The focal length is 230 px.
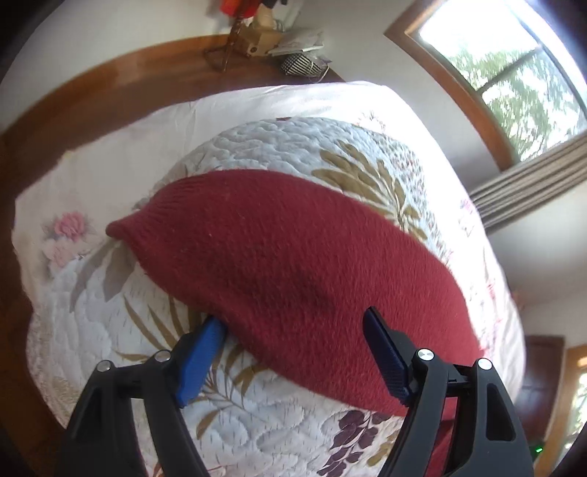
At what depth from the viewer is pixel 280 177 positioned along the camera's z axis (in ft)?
0.493

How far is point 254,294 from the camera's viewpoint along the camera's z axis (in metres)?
0.114

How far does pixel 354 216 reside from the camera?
0.155 meters

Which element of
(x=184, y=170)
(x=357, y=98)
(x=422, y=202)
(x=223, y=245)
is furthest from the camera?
(x=357, y=98)

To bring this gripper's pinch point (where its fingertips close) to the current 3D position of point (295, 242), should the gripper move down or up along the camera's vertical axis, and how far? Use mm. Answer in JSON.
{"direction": "up", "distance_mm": 39}

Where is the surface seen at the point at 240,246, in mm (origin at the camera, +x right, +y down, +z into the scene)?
(-29, -2, 118)

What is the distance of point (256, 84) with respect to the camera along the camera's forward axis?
1387 mm

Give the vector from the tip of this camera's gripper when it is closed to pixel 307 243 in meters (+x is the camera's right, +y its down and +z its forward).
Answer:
(0.008, -0.039, 0.001)

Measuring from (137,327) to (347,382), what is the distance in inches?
5.03

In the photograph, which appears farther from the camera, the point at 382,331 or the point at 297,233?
the point at 297,233

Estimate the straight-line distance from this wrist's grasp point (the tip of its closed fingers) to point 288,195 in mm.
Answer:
71

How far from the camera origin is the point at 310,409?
11.0 cm

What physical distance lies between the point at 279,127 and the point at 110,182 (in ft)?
1.110

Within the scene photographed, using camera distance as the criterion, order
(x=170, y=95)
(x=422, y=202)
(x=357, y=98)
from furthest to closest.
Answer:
(x=170, y=95) > (x=357, y=98) > (x=422, y=202)

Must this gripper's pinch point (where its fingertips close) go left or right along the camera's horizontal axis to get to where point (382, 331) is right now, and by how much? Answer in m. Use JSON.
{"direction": "right", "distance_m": 0.040}

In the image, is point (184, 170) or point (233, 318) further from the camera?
point (184, 170)

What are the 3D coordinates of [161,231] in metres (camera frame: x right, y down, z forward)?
(-0.077, -0.011, 0.116)

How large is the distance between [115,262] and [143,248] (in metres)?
0.031

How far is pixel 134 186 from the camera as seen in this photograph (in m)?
0.327

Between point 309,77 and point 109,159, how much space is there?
2.023 metres

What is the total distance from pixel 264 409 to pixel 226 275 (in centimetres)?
7.7

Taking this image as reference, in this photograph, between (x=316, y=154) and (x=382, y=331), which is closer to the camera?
(x=382, y=331)

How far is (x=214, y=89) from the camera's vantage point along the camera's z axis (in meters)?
1.219

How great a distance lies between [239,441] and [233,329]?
6.8cm

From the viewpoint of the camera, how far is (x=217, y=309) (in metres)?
0.103

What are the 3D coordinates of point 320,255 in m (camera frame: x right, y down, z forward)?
(0.016, 0.003, 0.134)

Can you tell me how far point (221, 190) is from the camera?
13.5 centimetres
